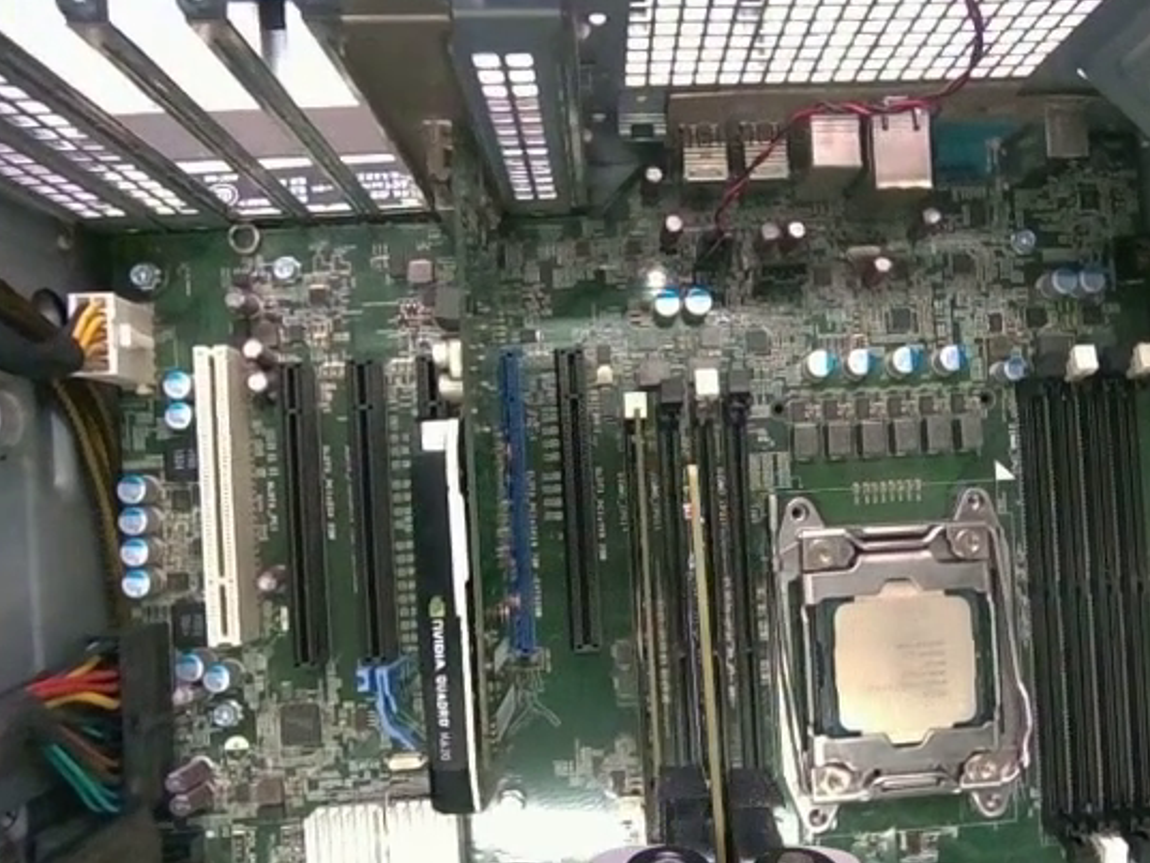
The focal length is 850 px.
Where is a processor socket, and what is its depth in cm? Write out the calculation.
Pixel: (902, 673)
Edges: (895, 525), (908, 794)
Size in the image = √((908 − 895)² + (794 − 525)²) = 269 px
Physical size ≈ 8.3 cm
Distance = focal length × physical size ÷ size in the image = 850 × 8.3 ÷ 269 = 26.2 cm
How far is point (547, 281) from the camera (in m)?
0.26
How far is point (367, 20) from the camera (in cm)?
15.0
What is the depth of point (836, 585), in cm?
25.7
